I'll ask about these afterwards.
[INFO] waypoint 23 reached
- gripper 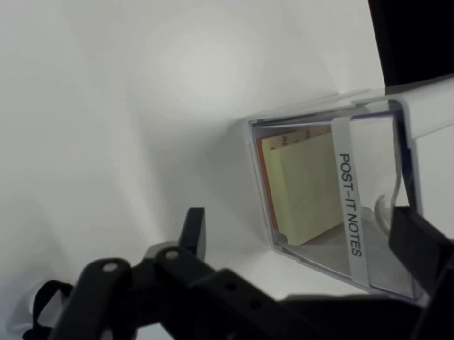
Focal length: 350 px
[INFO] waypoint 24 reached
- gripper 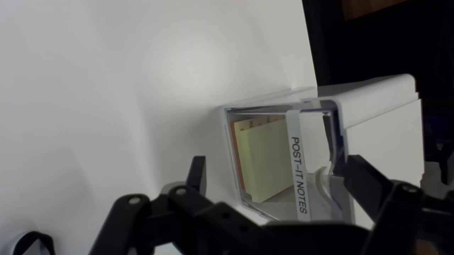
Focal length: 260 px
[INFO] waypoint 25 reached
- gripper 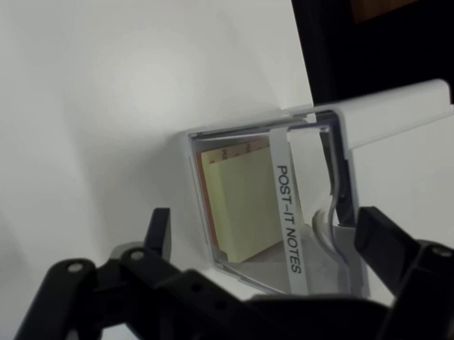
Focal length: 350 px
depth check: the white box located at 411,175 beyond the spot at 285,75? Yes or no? No.
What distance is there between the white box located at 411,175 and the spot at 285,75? 171 millimetres.
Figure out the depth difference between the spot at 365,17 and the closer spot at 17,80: 1372 millimetres.
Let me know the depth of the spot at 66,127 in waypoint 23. 203 millimetres.
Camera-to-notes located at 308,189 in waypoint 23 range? 251 millimetres.
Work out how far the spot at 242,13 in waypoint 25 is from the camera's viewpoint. 295 millimetres.
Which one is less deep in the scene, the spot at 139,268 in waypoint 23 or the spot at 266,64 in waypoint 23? The spot at 139,268 in waypoint 23.
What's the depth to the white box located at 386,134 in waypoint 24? 193 millimetres.
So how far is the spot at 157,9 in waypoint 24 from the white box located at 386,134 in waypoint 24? 213 millimetres.
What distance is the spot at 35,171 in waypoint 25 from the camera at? 196 millimetres.
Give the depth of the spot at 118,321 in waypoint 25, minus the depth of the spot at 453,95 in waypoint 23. -54 millimetres.
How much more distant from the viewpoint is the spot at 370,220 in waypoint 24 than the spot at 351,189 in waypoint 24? 25 millimetres.
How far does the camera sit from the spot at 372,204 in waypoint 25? 170 millimetres.
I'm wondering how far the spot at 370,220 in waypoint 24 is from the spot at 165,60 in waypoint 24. 206 millimetres.
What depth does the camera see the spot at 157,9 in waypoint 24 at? 227 millimetres.
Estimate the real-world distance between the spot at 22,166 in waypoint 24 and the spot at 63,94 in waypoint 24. 55 millimetres.
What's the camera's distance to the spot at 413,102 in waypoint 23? 153 millimetres.
